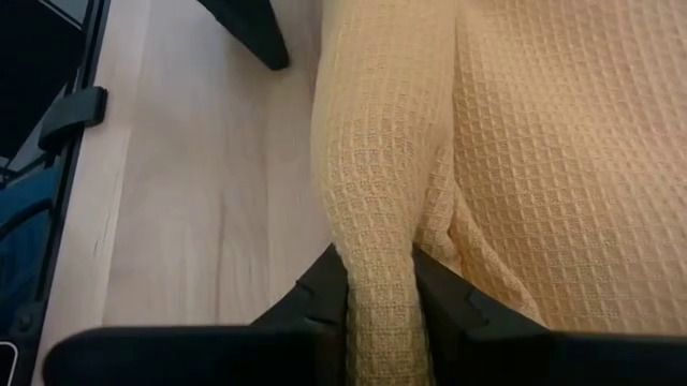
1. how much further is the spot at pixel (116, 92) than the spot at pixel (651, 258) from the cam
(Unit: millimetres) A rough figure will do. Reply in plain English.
The spot at pixel (116, 92) sits 104 millimeters further back.
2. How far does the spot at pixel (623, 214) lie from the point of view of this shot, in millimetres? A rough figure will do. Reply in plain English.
It's 91 millimeters away.
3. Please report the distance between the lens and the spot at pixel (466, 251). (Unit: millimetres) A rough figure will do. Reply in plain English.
I'd estimate 103 millimeters.
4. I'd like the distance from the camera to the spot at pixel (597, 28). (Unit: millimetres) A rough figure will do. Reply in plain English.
Around 111 millimeters.
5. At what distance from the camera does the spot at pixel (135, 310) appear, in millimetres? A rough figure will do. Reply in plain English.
Looks like 147 millimeters.
